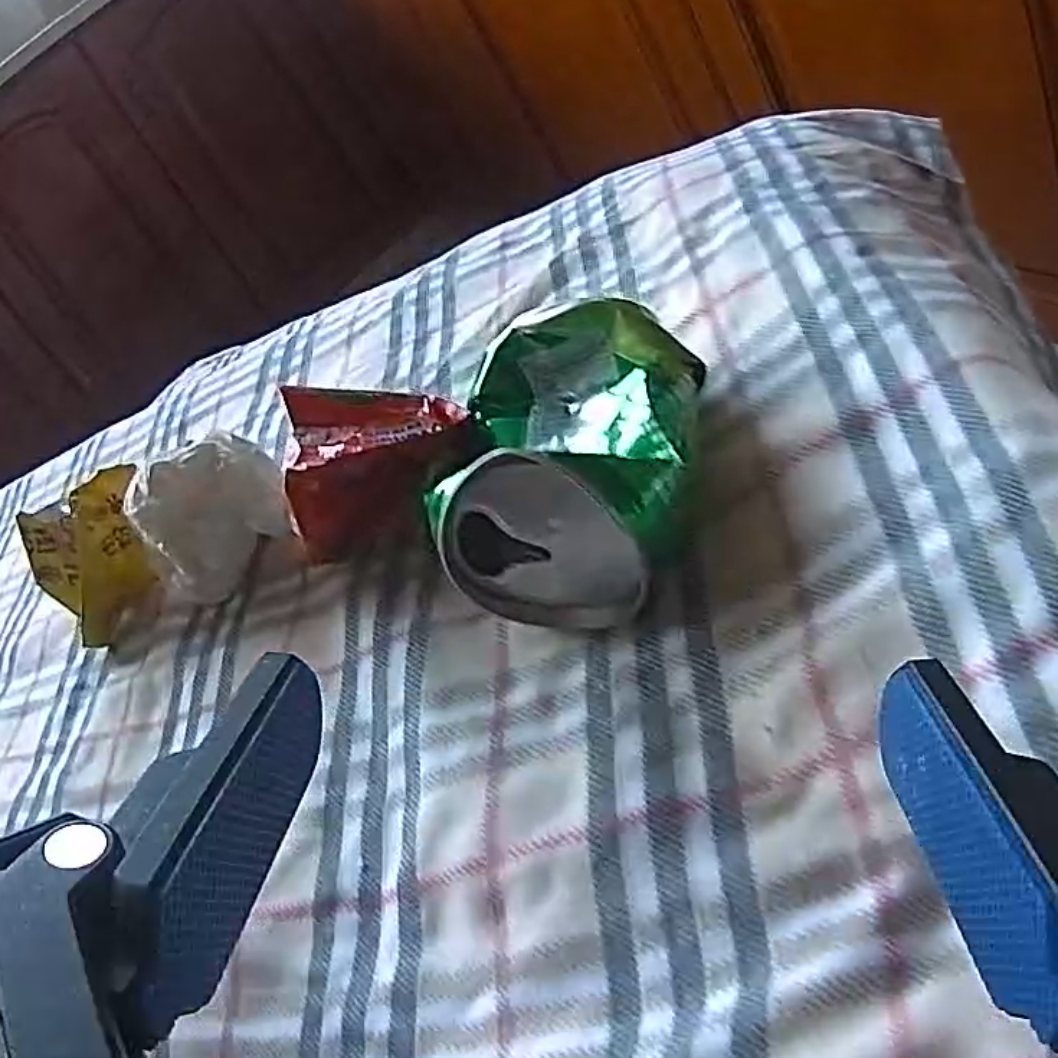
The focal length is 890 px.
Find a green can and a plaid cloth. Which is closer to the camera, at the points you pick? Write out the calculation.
Green can: pixel (593, 393), depth ≈ 23.8 cm
Plaid cloth: pixel (602, 998), depth ≈ 14.5 cm
Compare the depths: 14.5 < 23.8
Closer to the camera: plaid cloth
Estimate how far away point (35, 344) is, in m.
1.28
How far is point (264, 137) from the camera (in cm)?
141.5
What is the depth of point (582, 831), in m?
0.17
